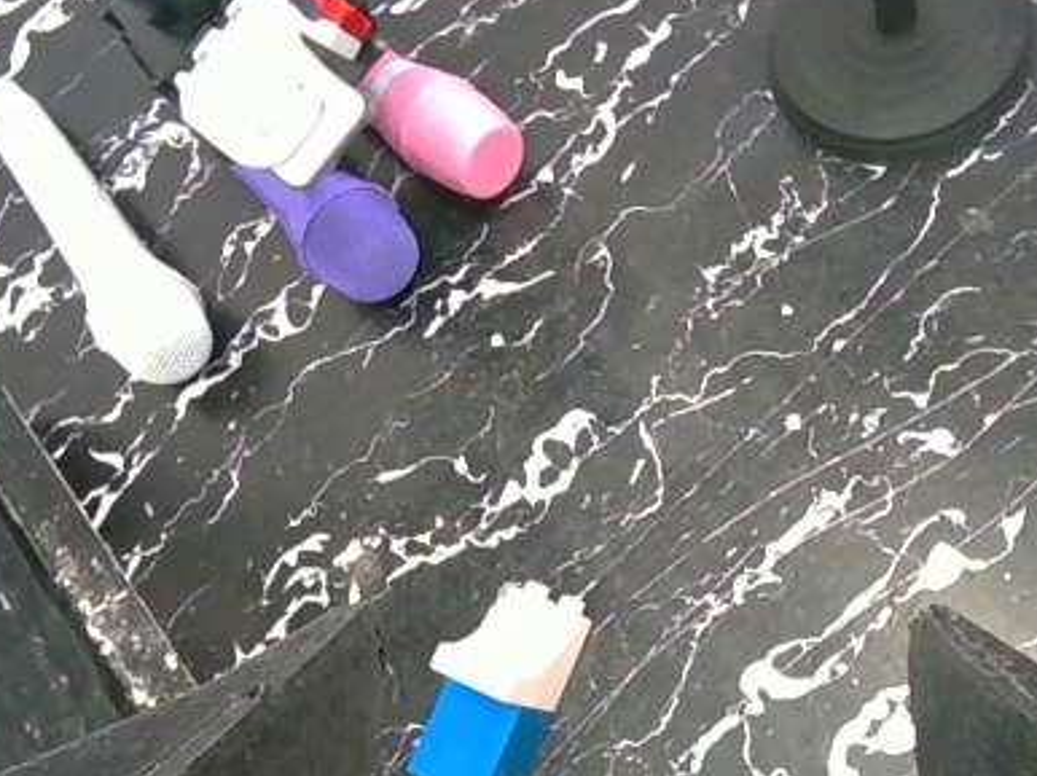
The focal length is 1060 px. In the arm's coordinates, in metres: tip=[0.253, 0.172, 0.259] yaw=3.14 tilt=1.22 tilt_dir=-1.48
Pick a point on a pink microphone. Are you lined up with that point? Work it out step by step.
Pink microphone: at (449, 132)
Spot straight below the gripper: (824, 771)
Error right in the picture ≈ -0.139 m
Error up in the picture ≈ 0.266 m
Picture right, in the arm's axes = (cos(yaw), sin(yaw)) = (cos(3.14), sin(3.14)) = (-1.000, 0.002)
Picture up, in the arm's axes = (-sin(yaw), cos(yaw)) = (-0.002, -1.000)
Move = error right × picture right + error up × picture up = -0.139 × (-1.000, 0.002) + 0.266 × (-0.002, -1.000) = (0.138, -0.266) m
New position = tip + move = (0.253, 0.172) + (0.138, -0.266) = (0.391, -0.094) m
Distance to move = √(0.138² + (-0.266)²) = 0.300 m
Lined up (within 0.02 m)? 0.300 ≥ 0.02, so no
